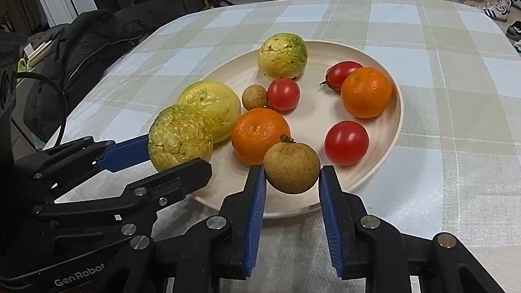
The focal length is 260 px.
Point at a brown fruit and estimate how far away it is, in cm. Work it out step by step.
Pixel: (291, 165)
Edges: (281, 191), (300, 143)
Size in the image = √((300 - 281)² + (191 - 143)²) = 52 px
Real size ≈ 2.5 cm
Depth = focal length × real size / size in the image = 260 × 2.5 / 52 = 12.5 cm
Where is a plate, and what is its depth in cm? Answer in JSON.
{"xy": [319, 108], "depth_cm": 22.4}
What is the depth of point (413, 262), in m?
0.06
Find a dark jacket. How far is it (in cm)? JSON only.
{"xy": [97, 37], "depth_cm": 62.2}
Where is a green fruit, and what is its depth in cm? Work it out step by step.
Pixel: (282, 53)
Edges: (257, 55), (307, 55)
Size in the image = 307 - 257 = 50 px
Real size ≈ 4.8 cm
Depth = focal length × real size / size in the image = 260 × 4.8 / 50 = 25.0 cm
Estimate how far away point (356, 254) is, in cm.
6.9
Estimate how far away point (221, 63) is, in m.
0.33
